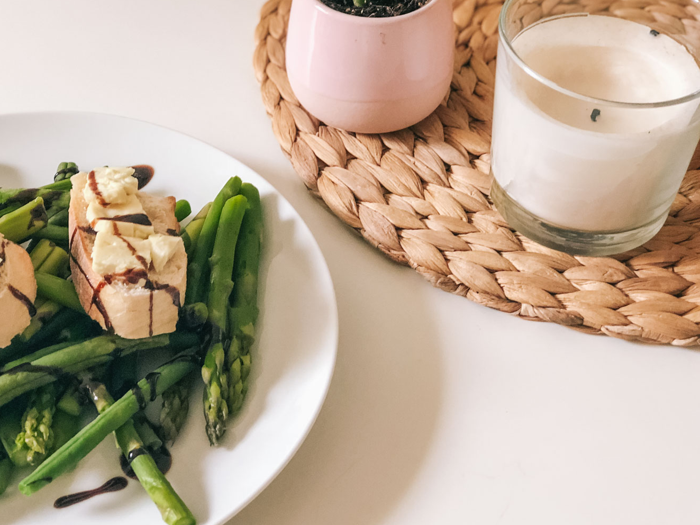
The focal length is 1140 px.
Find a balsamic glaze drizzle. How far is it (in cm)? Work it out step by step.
Pixel: (92, 492)
Opposite edges: (53, 506), (126, 480)
Span in the image = √((126 − 53)² + (506 − 480)²) = 77 px
Physical span ≈ 3.3 cm
Distance = focal length × physical span ÷ span in the image = 1140 × 3.3 ÷ 77 = 48.9 cm
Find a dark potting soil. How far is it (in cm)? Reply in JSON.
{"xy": [378, 5], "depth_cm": 57.8}
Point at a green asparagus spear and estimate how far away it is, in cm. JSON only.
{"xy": [1, 396], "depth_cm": 48.8}
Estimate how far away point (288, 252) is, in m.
0.553
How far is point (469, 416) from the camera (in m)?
0.518
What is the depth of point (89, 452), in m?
0.489
